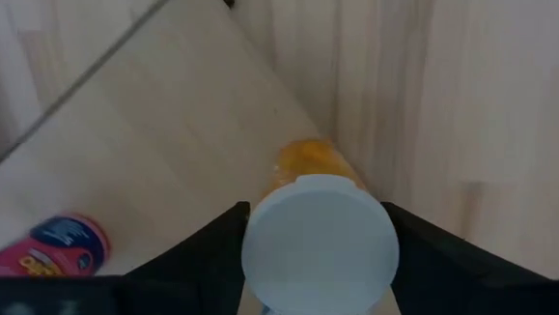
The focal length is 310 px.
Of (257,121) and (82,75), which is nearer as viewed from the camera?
(257,121)

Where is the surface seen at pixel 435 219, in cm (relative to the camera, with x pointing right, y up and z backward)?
(10.2, -4.1, -19.9)

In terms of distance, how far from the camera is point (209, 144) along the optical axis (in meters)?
0.150

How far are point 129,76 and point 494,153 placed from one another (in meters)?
0.206

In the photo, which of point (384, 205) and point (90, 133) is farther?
point (90, 133)

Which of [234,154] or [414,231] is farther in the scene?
[234,154]

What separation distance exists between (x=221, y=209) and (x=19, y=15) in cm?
16.4

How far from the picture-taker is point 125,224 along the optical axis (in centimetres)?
16.6

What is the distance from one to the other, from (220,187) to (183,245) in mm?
85

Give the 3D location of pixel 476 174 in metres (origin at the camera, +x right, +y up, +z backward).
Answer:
(0.123, -0.010, -0.189)

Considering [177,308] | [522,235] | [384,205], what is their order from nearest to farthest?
[177,308], [384,205], [522,235]

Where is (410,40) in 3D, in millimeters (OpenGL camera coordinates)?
(73, 65, -171)

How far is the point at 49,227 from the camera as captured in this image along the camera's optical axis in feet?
0.493

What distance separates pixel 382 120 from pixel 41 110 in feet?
0.695

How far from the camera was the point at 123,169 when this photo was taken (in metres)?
0.158

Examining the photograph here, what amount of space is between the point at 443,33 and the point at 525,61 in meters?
0.049

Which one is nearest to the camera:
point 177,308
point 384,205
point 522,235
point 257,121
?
point 177,308

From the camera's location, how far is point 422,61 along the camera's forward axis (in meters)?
0.174

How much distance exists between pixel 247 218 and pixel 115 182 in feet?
0.331

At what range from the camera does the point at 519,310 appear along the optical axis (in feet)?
0.156

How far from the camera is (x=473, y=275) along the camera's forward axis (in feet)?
0.192

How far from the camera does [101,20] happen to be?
18.3 centimetres

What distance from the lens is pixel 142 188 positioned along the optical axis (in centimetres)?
16.0
